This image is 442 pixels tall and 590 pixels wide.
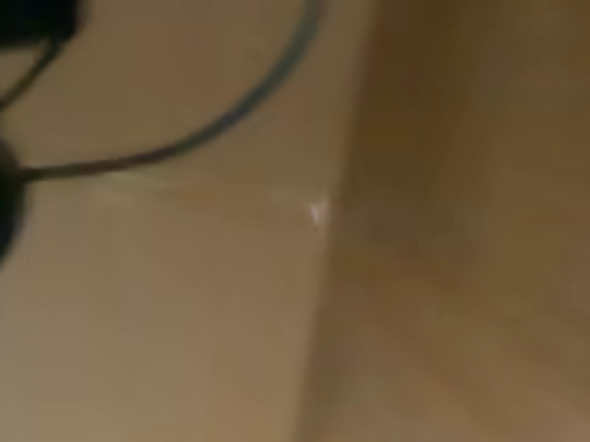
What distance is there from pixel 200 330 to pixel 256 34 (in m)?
0.273

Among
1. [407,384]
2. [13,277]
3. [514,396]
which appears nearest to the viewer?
[514,396]

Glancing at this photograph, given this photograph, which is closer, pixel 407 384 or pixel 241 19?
pixel 407 384

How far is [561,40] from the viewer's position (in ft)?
1.693

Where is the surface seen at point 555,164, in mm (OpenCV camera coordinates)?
(137, -29, 504)

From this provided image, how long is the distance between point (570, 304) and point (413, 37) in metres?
0.338

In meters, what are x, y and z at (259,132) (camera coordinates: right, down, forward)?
(-0.032, -0.079, 0.875)

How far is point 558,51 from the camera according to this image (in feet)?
1.699

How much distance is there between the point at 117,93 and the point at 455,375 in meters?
0.412

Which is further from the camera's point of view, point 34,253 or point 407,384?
point 34,253

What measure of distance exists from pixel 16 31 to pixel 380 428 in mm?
512

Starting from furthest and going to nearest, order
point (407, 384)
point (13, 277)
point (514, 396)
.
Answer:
point (13, 277) → point (407, 384) → point (514, 396)

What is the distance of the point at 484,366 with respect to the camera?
54.9 centimetres

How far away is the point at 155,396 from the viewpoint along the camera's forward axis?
0.883m

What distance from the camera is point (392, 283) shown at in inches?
28.30

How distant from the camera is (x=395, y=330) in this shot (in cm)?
69.8

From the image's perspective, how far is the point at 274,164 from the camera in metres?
0.882

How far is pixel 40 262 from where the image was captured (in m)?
0.844

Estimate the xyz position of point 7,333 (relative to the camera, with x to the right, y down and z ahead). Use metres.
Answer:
(-0.252, 0.099, 0.843)

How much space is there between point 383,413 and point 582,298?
0.275 metres

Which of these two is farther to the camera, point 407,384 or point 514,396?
point 407,384

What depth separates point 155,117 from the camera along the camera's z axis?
852 millimetres

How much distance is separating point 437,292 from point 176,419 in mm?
357
